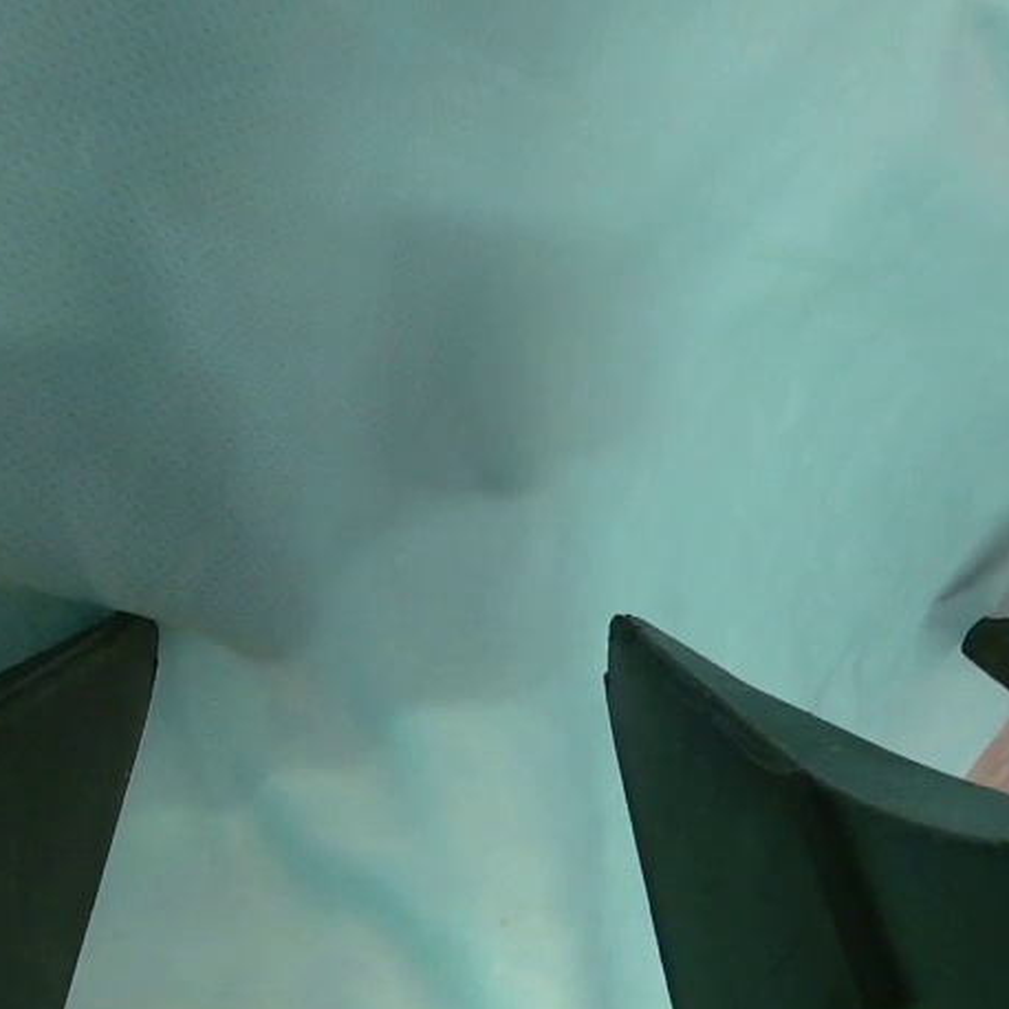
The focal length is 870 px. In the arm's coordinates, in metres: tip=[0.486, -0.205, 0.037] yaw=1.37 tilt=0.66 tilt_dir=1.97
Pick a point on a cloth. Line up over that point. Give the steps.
Cloth: at (375, 340)
Going straight down, the gripper lands at: (327, 581)
Offset right in the image ≈ 0.011 m
Offset up in the image ≈ 0.044 m
Image right, in the arm's axes = (cos(yaw), sin(yaw)) = (cos(1.37), sin(1.37)) = (0.199, 0.980)
Image up, in the arm's axes = (-sin(yaw), cos(yaw)) = (-0.980, 0.199)
Move = offset right × image right + offset up × image up = 0.011 × (0.199, 0.980) + 0.044 × (-0.980, 0.199) = (-0.041, 0.020) m
Goal = tip + move = (0.486, -0.205) + (-0.041, 0.020) = (0.445, -0.185) m
Length of the move = √((-0.041)² + 0.020²) = 0.046 m
Lined up to begin with (within 0.02 m)? 0.046 ≥ 0.02, so no
